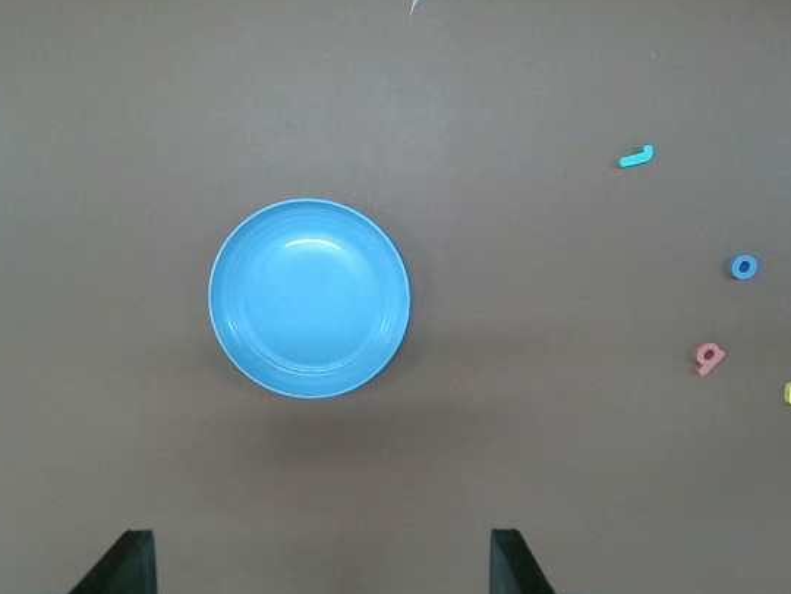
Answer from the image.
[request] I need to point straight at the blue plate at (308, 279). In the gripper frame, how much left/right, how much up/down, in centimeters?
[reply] 4.3 to the left; 7.3 up
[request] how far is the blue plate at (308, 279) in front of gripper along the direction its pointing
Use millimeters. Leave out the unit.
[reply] 413
